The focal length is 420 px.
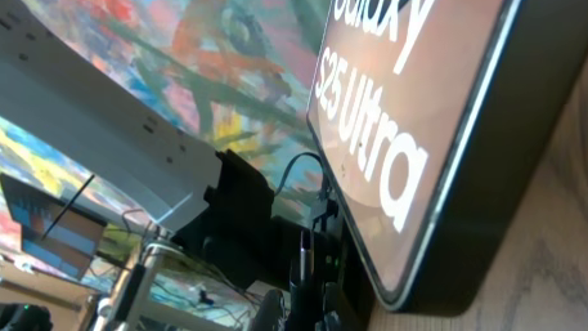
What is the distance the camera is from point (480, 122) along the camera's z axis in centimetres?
3.6

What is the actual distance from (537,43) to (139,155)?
0.29m

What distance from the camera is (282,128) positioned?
1193 millimetres

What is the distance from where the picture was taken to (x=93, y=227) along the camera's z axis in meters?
1.82

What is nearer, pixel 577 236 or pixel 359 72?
pixel 359 72

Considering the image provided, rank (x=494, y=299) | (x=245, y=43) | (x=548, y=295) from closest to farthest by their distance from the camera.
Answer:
(x=548, y=295) → (x=494, y=299) → (x=245, y=43)

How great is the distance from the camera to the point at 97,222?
1771 millimetres

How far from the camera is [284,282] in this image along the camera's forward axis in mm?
362

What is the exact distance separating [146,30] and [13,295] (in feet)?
11.45

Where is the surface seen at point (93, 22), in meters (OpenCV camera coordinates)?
(-0.489, -0.348, 1.012)

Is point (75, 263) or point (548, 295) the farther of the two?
point (75, 263)

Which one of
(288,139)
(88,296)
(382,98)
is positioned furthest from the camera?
(88,296)

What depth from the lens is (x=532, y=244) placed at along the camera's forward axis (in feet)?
0.83

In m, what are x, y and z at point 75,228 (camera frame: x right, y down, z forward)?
(-0.973, 0.281, 1.842)

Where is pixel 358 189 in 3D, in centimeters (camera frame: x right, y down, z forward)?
(1.0, 0.4, 6.3)

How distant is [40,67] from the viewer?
0.849 feet

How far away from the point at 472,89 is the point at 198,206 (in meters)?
0.30

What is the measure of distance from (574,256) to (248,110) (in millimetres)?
994

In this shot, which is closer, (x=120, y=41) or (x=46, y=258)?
(x=120, y=41)

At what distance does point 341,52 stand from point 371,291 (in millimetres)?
325

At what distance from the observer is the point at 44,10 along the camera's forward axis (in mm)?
1015

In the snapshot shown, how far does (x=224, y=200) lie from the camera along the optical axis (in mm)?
332

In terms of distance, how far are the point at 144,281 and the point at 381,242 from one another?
1.63m
